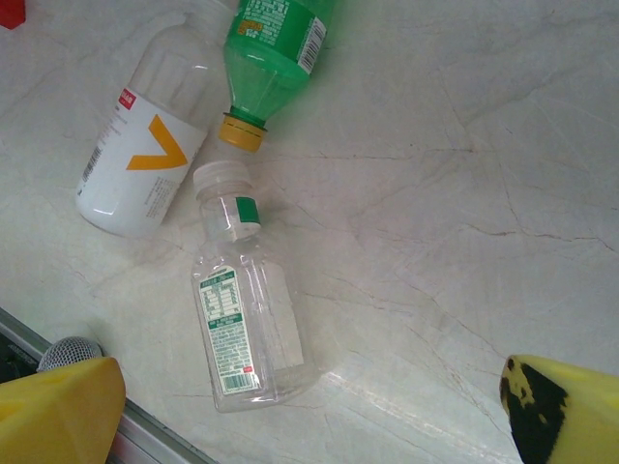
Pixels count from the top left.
To move the labelled bottle seen at (153, 135) farther from the frame's centre, would a left or right pan of the camera help?
Right
If a perception system reported the labelled bottle seen at (153, 135)'s side relative to the gripper in the camera view without error, which side would it report, right or left?
Left
